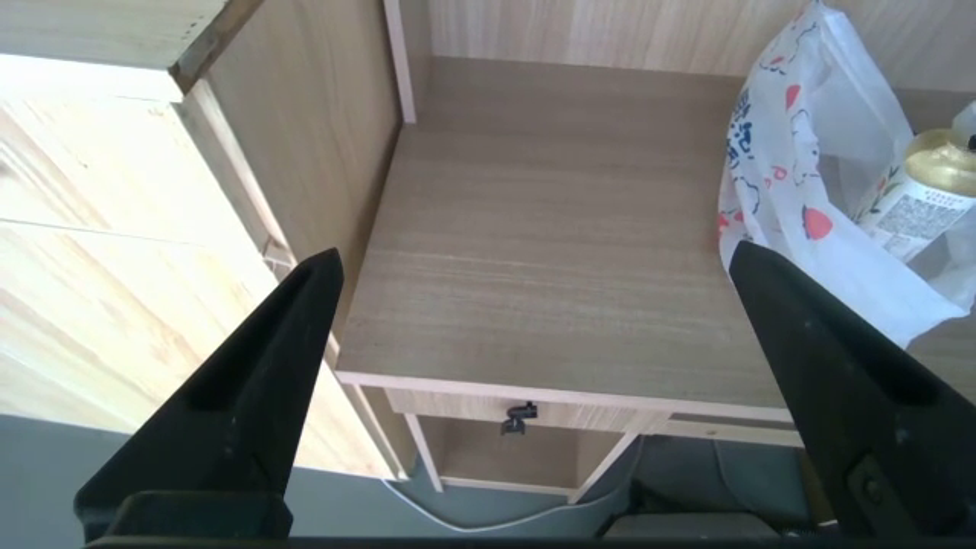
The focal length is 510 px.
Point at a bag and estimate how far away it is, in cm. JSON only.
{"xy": [801, 96], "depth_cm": 44.3}
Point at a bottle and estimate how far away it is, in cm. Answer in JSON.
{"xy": [920, 199], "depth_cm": 40.2}
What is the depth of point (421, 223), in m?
0.519
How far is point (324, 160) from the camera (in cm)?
42.3
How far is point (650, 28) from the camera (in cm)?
62.3
